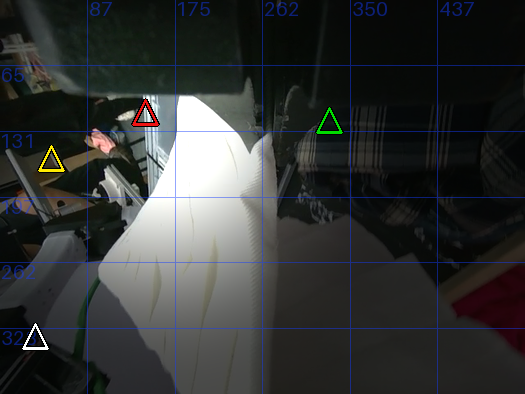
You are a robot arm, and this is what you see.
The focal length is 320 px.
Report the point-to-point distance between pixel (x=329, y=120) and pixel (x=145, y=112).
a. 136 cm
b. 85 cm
b

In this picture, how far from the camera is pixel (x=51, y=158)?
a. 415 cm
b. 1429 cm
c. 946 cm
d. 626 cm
a

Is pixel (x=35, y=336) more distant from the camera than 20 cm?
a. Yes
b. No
a

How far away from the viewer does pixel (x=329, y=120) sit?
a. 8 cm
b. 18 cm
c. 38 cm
c

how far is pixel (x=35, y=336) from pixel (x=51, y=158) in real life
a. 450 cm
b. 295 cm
a

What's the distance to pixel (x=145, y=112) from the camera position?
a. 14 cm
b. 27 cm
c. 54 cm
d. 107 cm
d

